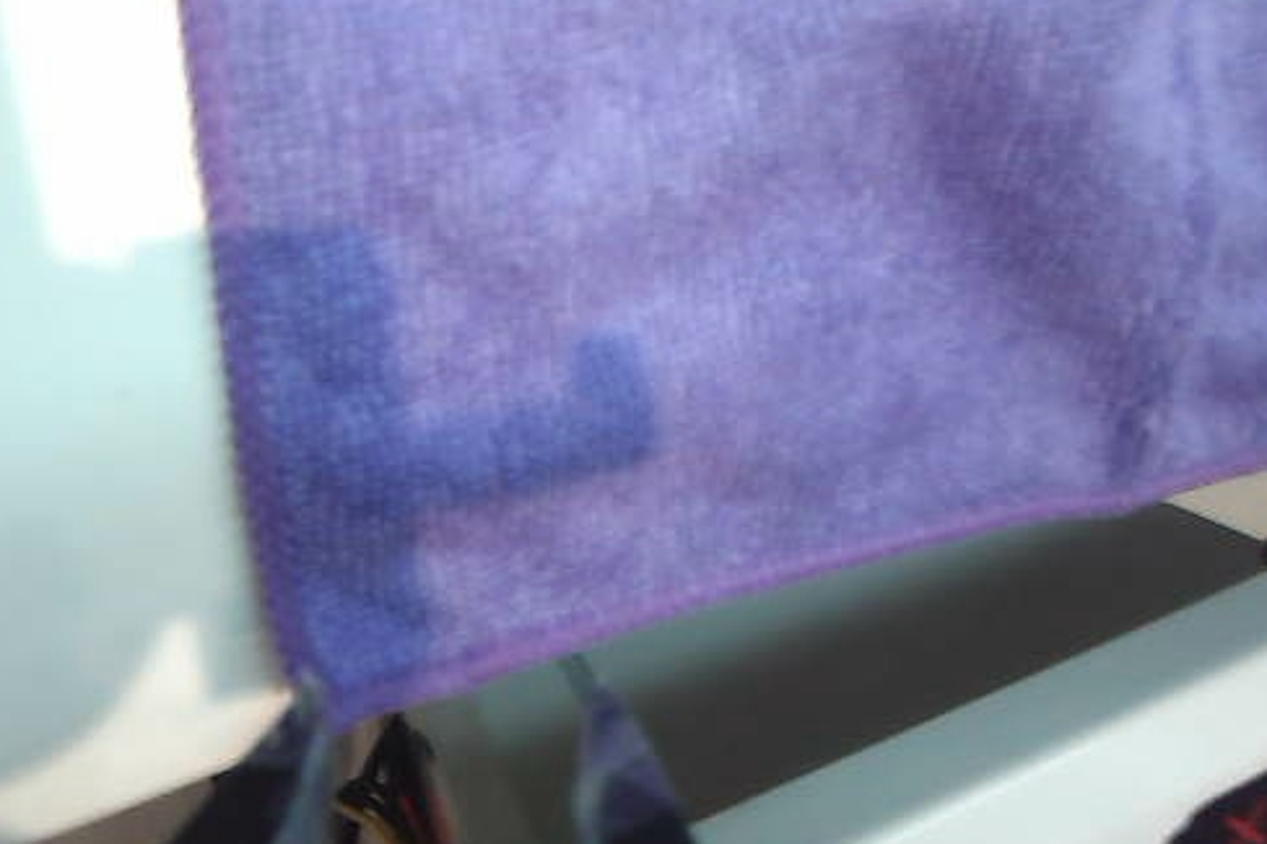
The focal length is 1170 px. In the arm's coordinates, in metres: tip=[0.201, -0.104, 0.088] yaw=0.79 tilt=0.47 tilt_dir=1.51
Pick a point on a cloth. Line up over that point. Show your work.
Cloth: pixel (790, 81)
Where the gripper would land: (328, 458)
Error right in the picture: about 0.065 m
Error up in the picture: about 0.049 m
Picture right, in the arm's axes = (cos(yaw), sin(yaw)) = (cos(0.79), sin(0.79)) = (0.704, 0.710)
Picture up, in the arm's axes = (-sin(yaw), cos(yaw)) = (-0.710, 0.704)
Move = error right * picture right + error up * picture up = 0.065 * (0.704, 0.710) + 0.049 * (-0.710, 0.704) = (0.011, 0.081) m
Goal = tip + move = (0.201, -0.104) + (0.011, 0.081) = (0.212, -0.023) m
Distance to move = sqrt(0.011^2 + 0.081^2) = 0.082 m
Lined up before moving (within 0.02 m)? 0.082 >= 0.02, so no
